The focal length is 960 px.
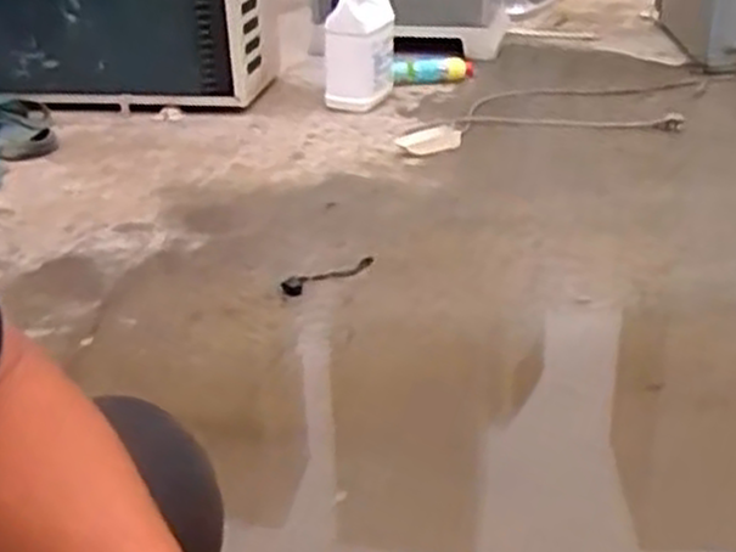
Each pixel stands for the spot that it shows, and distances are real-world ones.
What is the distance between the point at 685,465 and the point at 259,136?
1.343 meters

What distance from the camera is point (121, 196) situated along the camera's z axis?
72.71 inches

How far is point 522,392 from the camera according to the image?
1.206 metres

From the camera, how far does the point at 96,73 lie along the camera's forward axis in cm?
229.5

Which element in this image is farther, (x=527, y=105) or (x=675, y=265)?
(x=527, y=105)

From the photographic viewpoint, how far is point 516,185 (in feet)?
5.868

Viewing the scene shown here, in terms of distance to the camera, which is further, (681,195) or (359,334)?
(681,195)

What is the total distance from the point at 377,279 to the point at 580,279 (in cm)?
30.4

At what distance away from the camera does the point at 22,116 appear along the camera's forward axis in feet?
7.460

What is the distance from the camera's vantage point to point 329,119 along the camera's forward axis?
7.330 ft

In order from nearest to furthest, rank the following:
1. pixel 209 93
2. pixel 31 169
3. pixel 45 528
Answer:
1. pixel 45 528
2. pixel 31 169
3. pixel 209 93

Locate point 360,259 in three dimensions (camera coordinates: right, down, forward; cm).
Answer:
(-1.2, -2.6, 150.3)

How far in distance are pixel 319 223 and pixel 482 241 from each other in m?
0.294

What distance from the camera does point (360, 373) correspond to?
1.245 metres

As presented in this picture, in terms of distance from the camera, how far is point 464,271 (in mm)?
1465

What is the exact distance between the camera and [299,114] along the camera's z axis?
7.413 feet

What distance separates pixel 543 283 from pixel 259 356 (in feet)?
1.445

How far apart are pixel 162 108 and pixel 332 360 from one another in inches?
49.13

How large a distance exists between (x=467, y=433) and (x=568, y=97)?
1.376 m

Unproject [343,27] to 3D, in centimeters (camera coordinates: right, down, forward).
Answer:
(-5.7, -58.0, 222.7)

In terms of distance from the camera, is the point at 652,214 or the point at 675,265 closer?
the point at 675,265

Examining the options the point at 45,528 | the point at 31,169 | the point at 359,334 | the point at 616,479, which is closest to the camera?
the point at 45,528

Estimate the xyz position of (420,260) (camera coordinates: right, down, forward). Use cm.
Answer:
(8.2, -2.4, 150.9)
